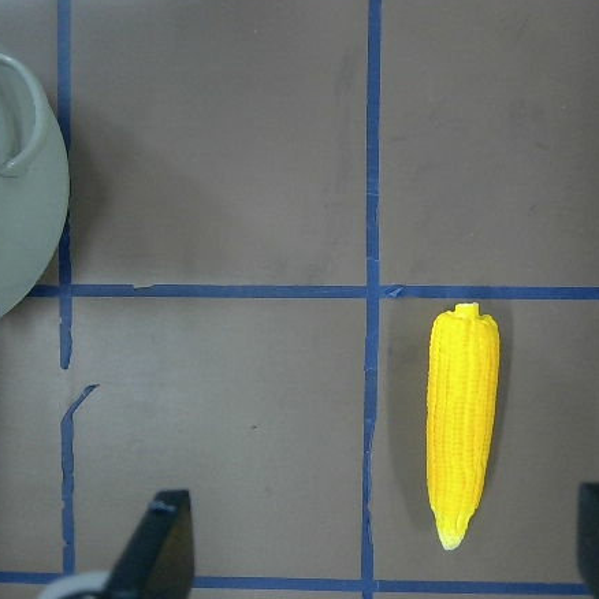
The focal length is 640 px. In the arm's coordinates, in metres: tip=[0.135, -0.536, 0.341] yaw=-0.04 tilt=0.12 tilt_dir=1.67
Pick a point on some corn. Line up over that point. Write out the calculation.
Corn: pixel (465, 342)
Going straight down, the gripper lands at: (360, 351)
Gap right in the image ~ 0.075 m
Gap up in the image ~ 0.010 m
Image right, in the arm's axes = (cos(yaw), sin(yaw)) = (cos(-0.04), sin(-0.04)) = (0.999, -0.040)
Image up, in the arm's axes = (-sin(yaw), cos(yaw)) = (0.040, 0.999)
Move = gap right * image right + gap up * image up = 0.075 * (0.999, -0.040) + 0.010 * (0.040, 0.999) = (0.075, 0.007) m
Target = tip + move = (0.135, -0.536) + (0.075, 0.007) = (0.210, -0.529) m
Length of the move = sqrt(0.075**2 + 0.007**2) = 0.075 m
Lined up before the move (within 0.02 m)? 0.075 >= 0.02, so no
